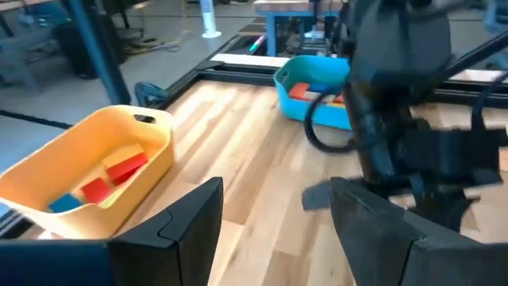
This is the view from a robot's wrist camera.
Q1. Suppose the picture is rotated 360 degrees. Which side of the gripper would the orange block at column 125, row 152 then be on, right or left? Return JSON.
A1. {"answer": "left"}

Q2. A person stands in front of the camera, facing it. Which of their hands, right or left, is nearer to the red block at column 121, row 171? Return JSON.
A2. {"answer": "right"}

